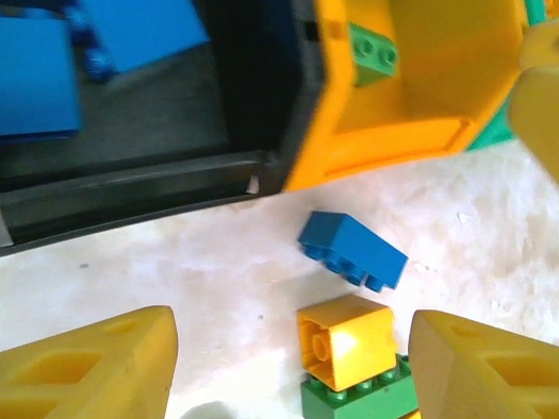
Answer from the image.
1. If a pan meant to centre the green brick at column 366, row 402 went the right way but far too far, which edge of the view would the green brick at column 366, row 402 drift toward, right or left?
left
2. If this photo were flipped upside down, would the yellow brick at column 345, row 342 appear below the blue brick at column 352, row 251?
no
